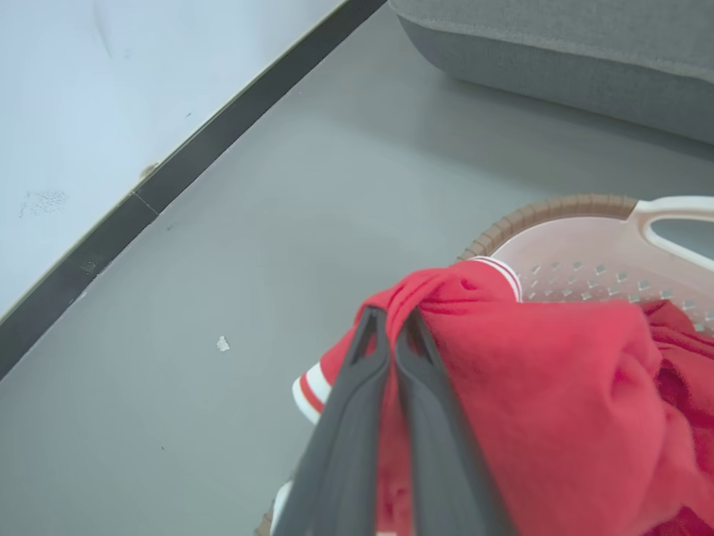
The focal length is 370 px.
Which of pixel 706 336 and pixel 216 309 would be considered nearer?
pixel 706 336

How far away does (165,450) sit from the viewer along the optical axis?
35.6 cm

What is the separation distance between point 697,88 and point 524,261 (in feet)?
0.71

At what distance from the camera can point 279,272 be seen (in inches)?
16.48

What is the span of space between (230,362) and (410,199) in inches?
10.30

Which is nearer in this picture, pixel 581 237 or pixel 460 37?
pixel 581 237

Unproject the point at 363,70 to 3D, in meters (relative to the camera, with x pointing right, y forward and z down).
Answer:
(0.009, 0.572, -0.318)

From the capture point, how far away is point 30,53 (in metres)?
0.35

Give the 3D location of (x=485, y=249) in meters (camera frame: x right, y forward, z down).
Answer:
(0.064, 0.176, -0.009)

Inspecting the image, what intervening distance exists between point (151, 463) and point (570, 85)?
53.0 centimetres

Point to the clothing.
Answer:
(555,394)

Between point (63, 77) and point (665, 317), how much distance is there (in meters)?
0.56

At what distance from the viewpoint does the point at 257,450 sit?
331 millimetres

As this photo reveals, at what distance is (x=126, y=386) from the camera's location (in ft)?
1.32

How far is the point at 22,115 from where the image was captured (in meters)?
0.37

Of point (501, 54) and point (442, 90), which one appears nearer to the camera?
point (501, 54)

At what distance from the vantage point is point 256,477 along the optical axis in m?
0.32

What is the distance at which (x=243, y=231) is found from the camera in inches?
18.35
